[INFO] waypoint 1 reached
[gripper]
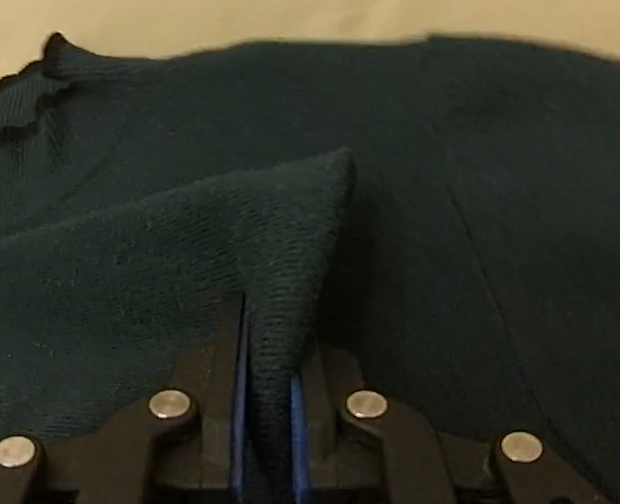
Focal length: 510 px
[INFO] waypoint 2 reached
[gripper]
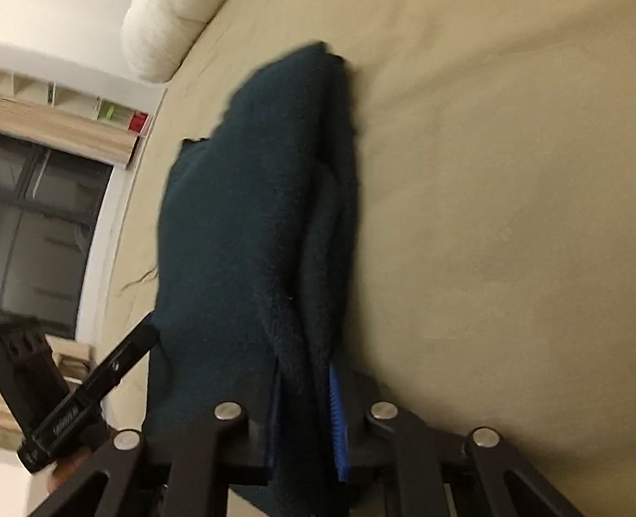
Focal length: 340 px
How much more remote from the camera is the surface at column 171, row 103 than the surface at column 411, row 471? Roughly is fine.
946 millimetres

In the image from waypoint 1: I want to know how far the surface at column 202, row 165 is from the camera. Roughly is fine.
169 millimetres

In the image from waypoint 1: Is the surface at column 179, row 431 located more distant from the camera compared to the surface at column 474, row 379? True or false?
false

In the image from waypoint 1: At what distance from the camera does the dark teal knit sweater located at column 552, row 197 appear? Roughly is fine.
131 millimetres

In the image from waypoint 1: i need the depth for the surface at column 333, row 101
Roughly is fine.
161 millimetres

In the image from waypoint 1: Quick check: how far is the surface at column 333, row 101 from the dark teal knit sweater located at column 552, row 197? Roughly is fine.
76 millimetres

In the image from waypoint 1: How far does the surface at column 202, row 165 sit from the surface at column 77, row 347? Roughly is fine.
80 millimetres

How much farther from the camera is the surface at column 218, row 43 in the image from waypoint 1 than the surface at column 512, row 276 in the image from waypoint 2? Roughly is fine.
100 millimetres

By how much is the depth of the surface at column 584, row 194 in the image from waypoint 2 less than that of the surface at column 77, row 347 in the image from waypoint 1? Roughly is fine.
79 millimetres

